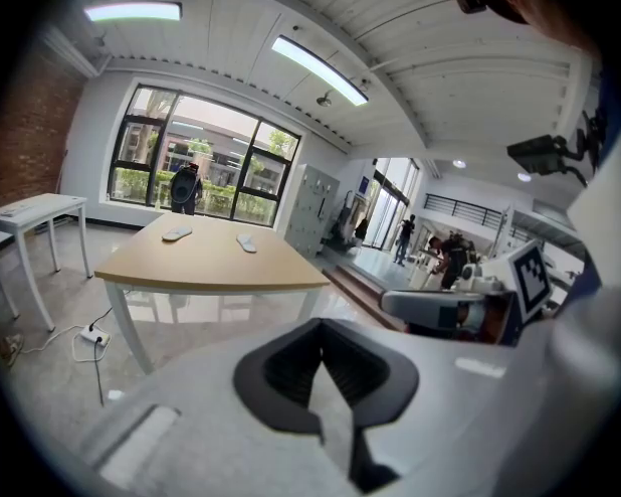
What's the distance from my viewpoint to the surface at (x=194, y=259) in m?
0.55 m.
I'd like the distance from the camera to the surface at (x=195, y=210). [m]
2.45 m.
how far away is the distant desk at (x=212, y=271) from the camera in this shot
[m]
0.52 m.
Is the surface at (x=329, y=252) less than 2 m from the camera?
No.
